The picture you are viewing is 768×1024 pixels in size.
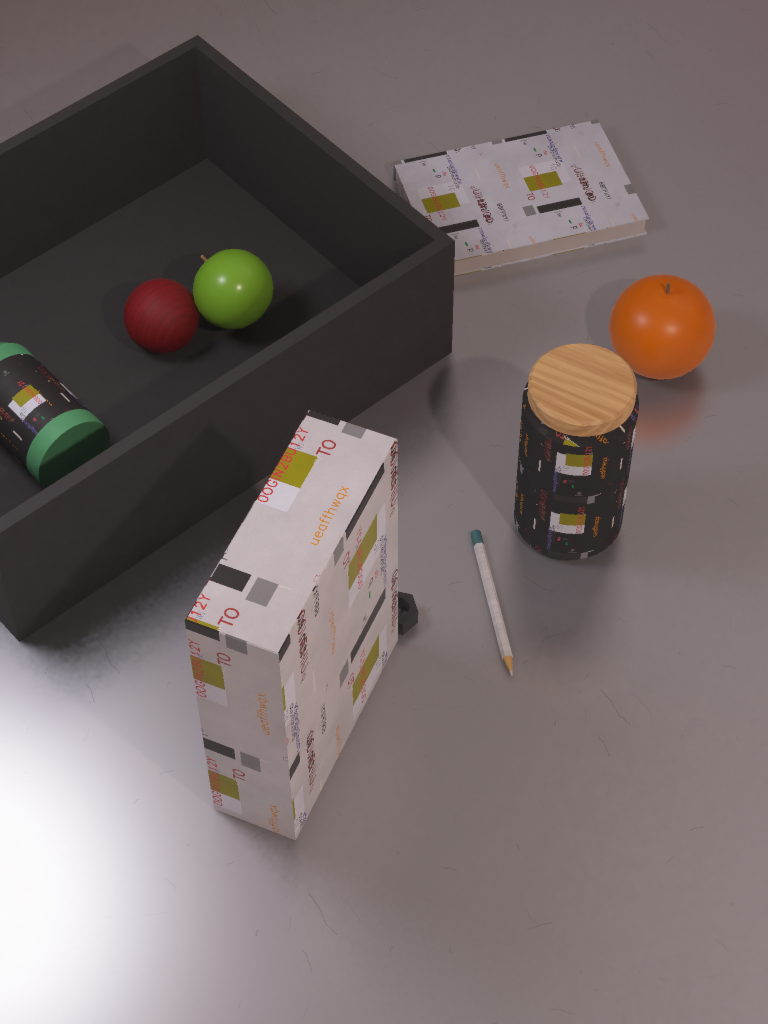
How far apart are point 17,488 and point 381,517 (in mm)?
349

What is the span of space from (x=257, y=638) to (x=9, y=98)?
77.0 cm

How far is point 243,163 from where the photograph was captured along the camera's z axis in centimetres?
161.1

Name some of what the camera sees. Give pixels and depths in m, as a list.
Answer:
- box [298, 622]: 1.125 m
- ball [161, 316]: 1.487 m

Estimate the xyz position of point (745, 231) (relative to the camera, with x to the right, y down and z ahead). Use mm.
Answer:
(289, -225, 1607)

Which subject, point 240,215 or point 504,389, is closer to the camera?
point 504,389

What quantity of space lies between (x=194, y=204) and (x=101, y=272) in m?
0.102

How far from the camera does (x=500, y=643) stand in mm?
1366

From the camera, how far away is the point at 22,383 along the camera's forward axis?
1.431m

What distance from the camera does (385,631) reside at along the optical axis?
4.367 ft

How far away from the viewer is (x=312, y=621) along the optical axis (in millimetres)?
1152

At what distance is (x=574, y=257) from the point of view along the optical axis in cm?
159.1

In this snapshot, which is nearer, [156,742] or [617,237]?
[156,742]

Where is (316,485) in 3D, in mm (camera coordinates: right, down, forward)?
(-40, -16, 1179)

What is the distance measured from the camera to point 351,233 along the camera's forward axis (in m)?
1.532

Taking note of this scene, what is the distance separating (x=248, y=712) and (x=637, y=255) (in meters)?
0.596

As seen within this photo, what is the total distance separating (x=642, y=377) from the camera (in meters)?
1.516

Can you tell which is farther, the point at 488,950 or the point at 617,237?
the point at 617,237
